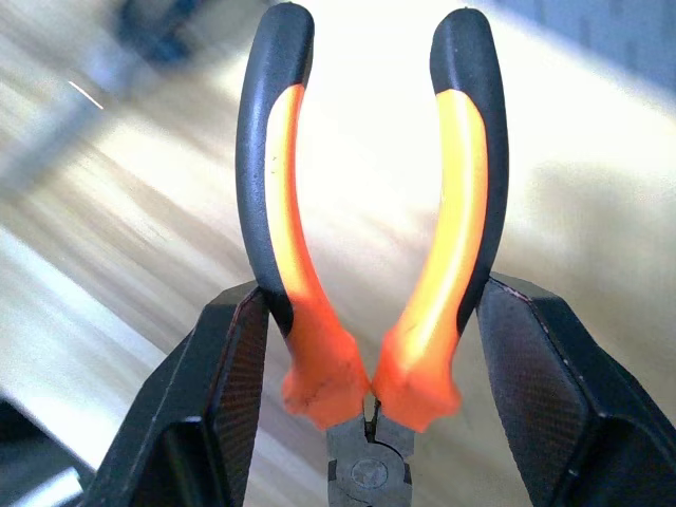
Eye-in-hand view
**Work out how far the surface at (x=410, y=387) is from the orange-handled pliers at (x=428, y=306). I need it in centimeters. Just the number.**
1.7

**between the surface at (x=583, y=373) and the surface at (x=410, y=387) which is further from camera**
surface at (x=410, y=387)

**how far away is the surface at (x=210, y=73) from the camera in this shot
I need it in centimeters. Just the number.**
21.6

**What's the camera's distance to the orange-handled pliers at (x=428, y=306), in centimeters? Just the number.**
8.3

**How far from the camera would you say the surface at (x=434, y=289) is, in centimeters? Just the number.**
8.3

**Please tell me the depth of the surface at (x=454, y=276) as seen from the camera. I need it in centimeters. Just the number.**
8.1

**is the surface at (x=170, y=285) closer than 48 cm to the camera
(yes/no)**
yes

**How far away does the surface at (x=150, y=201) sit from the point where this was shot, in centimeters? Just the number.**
20.3

